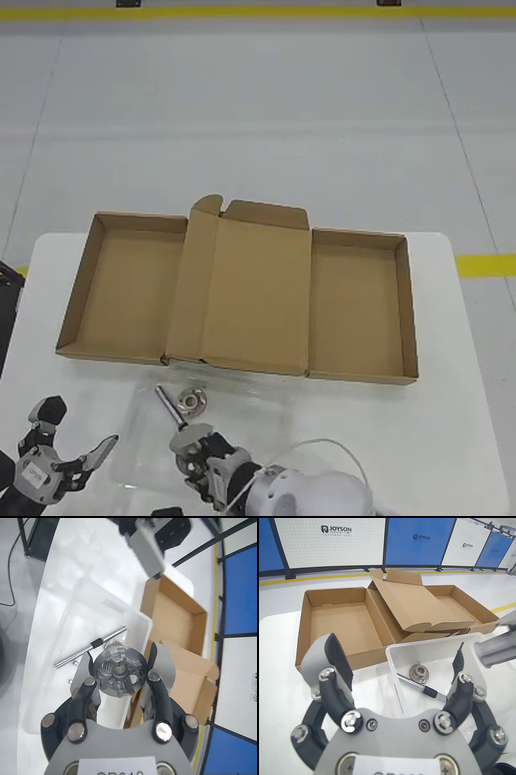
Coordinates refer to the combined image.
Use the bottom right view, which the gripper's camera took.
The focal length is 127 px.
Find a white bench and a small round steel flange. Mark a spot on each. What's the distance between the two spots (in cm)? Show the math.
White bench: at (270, 669), depth ≈ 32.0 cm
Small round steel flange: at (420, 673), depth ≈ 34.4 cm
Gap across the image ≈ 40.4 cm
Depth gap = 34.4 - 32.0 = 2.4 cm
Total distance = sqrt(gap across the image^2 + depth gap^2) = sqrt(40.4^2 + 2.4^2) = 40.5 cm
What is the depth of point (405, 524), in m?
1.746
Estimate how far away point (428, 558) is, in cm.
231.5
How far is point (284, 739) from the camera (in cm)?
23.1
